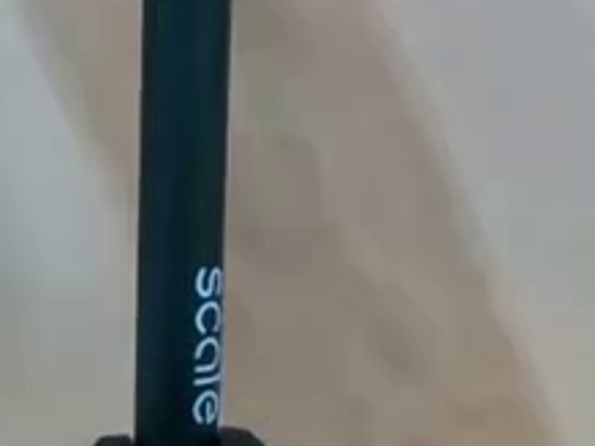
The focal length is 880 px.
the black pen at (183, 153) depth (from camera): 9.2 centimetres
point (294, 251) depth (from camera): 13.7 centimetres
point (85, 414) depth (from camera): 13.0 centimetres
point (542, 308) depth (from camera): 14.6 centimetres
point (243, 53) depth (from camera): 13.5 centimetres
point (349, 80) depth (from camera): 13.8 centimetres
